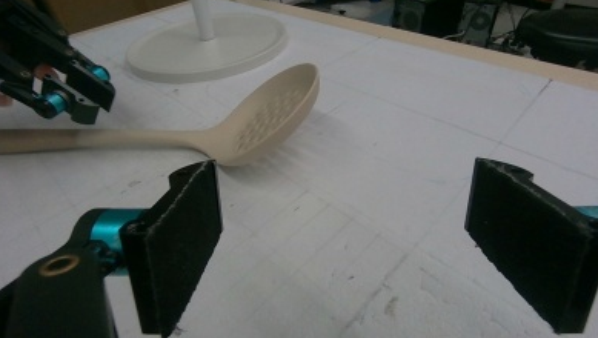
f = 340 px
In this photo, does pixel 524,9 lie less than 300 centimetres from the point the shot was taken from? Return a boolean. true
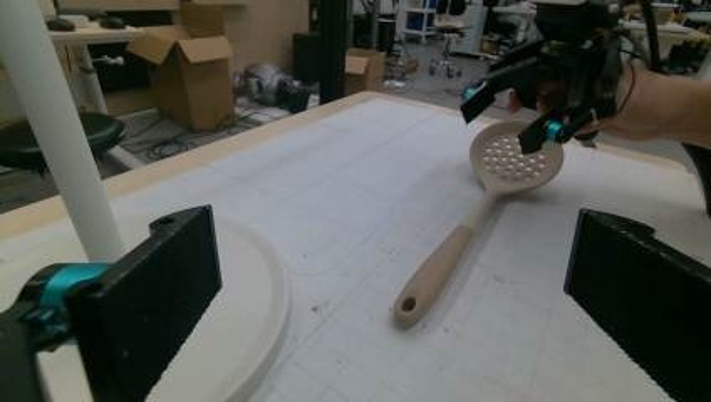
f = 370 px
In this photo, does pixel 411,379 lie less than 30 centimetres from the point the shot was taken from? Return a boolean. true
